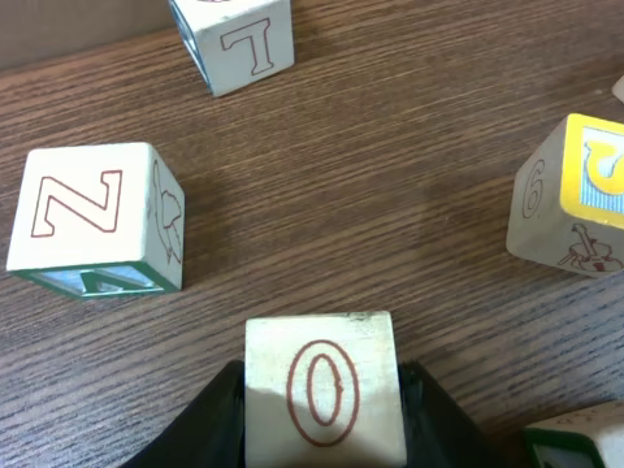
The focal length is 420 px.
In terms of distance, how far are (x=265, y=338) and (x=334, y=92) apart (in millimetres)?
95

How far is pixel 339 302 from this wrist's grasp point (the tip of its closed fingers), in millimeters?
30

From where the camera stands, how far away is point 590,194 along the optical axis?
94 millimetres

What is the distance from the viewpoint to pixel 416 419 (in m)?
0.076

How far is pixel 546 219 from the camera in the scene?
0.329ft

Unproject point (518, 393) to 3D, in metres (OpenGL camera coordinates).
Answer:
(0.056, -0.043, -0.110)

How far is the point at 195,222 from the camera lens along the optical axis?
0.428 feet

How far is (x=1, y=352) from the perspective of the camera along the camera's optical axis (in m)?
0.118

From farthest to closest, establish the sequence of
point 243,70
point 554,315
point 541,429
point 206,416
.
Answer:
point 243,70, point 554,315, point 541,429, point 206,416

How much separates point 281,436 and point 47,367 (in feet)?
0.248

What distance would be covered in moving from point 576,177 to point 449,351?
0.055 m

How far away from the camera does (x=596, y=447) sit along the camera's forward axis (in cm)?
7.8

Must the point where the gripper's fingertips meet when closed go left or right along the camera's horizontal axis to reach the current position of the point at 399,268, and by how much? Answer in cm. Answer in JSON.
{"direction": "right", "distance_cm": 2.2}

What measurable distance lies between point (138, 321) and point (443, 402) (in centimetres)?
8.7

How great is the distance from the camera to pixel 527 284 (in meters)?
0.121

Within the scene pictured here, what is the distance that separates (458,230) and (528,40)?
8.6 centimetres

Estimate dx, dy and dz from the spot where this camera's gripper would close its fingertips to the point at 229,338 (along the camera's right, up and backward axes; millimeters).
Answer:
(-26, 5, -23)

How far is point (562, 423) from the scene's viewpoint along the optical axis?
9.6 cm

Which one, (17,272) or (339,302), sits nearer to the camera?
(17,272)

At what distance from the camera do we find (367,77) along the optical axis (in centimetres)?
15.0

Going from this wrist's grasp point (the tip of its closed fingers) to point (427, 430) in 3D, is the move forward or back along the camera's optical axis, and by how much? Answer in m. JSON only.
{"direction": "back", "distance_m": 0.026}

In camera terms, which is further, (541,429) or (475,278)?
(475,278)

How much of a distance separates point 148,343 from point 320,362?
58 millimetres

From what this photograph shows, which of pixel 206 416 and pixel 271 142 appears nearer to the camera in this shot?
pixel 206 416

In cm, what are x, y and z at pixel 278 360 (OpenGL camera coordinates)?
(-0.6, -2.5, -8.4)

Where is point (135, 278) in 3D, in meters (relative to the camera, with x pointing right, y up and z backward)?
(-0.043, -0.011, -0.106)

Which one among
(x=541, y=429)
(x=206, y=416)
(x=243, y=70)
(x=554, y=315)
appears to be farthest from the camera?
(x=243, y=70)
